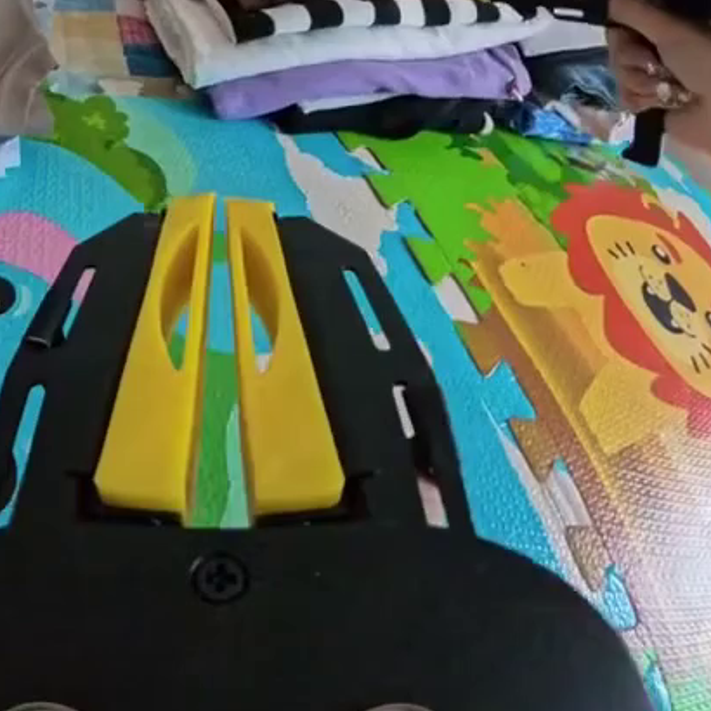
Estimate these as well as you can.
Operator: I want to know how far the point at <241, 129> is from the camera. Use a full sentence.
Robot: The z-distance from the camera to the point at <241, 129> is 17.8 inches.
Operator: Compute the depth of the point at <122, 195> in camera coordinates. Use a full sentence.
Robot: From the viewpoint of this photo, the point at <122, 195> is 13.6 inches away.
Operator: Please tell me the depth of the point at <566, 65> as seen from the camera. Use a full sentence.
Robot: The distance from the camera to the point at <566, 65> is 23.8 inches.
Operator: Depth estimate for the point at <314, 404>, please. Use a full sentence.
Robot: The depth of the point at <314, 404> is 3.1 inches.
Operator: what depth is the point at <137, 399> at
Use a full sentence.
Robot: The point at <137, 399> sits 2.9 inches from the camera.
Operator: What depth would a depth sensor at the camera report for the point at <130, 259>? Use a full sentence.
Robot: The depth of the point at <130, 259> is 3.5 inches.
